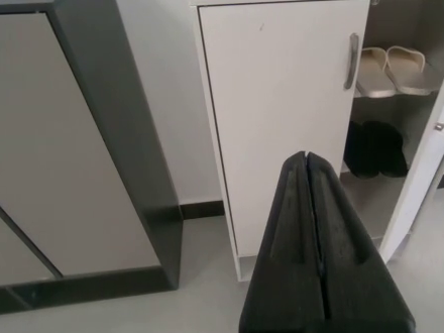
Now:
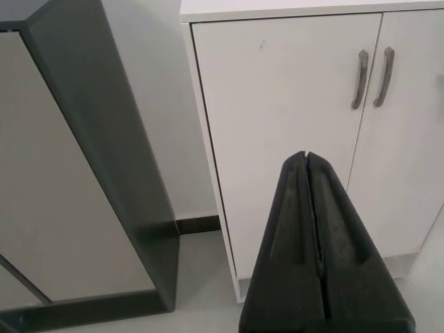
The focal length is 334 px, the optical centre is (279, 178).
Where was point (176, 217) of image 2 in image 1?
[180, 202]
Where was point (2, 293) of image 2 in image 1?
[18, 266]
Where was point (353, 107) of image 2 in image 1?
[346, 87]
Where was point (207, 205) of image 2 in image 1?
[209, 191]
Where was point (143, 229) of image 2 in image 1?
[151, 212]
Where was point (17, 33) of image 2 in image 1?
[44, 15]
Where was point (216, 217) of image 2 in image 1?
[218, 201]
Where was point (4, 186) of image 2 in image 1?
[25, 159]
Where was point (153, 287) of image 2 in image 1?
[159, 263]
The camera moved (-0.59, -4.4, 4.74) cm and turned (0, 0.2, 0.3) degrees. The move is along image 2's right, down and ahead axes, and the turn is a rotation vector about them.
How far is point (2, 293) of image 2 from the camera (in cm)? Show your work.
Match in image 1: (18, 266)
Lens distortion: small
Corrected for the turn = (18, 266) rotated by (0, -0.2, -0.3) degrees = (17, 268)
Shift in y = 268 - 293 = -25 px
Pixels from centre = 268 - 178 = 90 px
Depth = (focal length * move down - pixels from centre * move ahead) / shift = (334 * (-4.4) - 90 * 4.74) / (-25) = (-1469.6 - 426.6) / (-25) = -1896.2 / (-25) = 75.8 cm
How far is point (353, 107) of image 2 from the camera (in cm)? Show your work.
Match in image 1: (346, 87)
Lens distortion: small
Corrected for the turn = (346, 87) rotated by (0, -0.2, -0.3) degrees = (344, 87)
Shift in y = 87 - 107 = -20 px
Pixels from centre = 87 - 178 = -91 px
Depth = (focal length * move down - pixels from centre * move ahead) / shift = (334 * (-4.4) - (-91) * 4.74) / (-20) = (-1469.6 - (-431.34)) / (-20) = -1038.26 / (-20) = 51.9 cm
